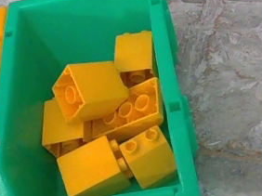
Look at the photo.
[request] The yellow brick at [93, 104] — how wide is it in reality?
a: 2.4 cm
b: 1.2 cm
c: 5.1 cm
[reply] c
